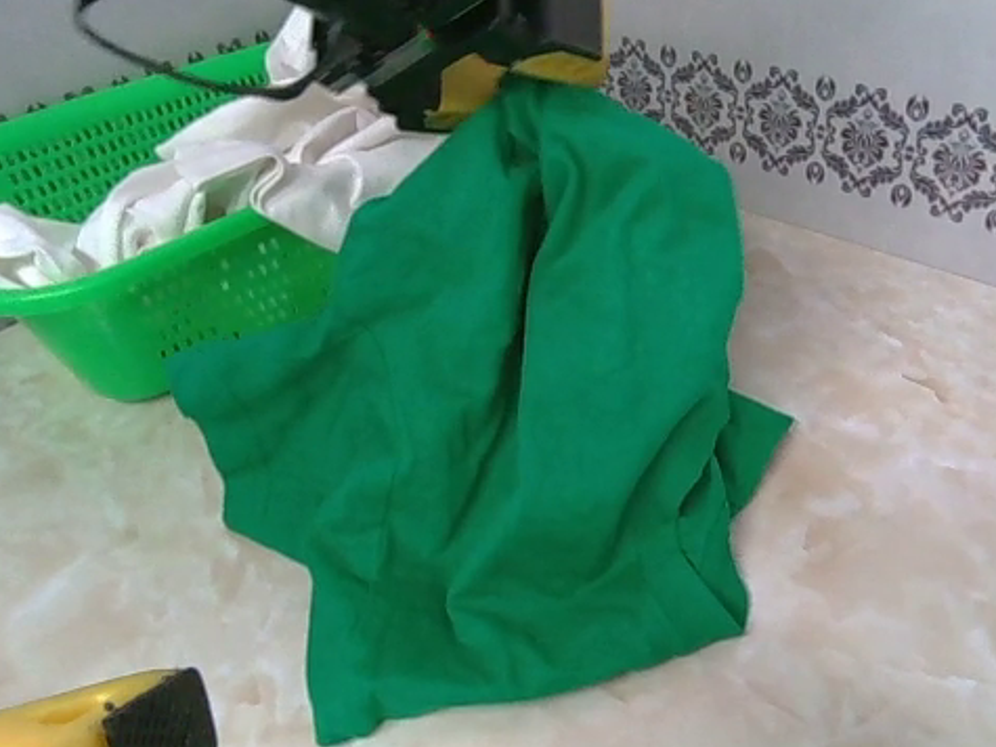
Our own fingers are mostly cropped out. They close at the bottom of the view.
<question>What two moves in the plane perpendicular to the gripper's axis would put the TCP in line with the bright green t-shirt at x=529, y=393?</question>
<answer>Left: 0.031 m, down: 0.066 m.</answer>
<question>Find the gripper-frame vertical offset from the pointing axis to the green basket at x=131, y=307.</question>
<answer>Down: 0.066 m.</answer>
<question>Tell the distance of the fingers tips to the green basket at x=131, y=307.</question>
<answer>0.412 m.</answer>
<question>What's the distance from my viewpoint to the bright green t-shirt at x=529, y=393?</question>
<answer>0.322 m.</answer>
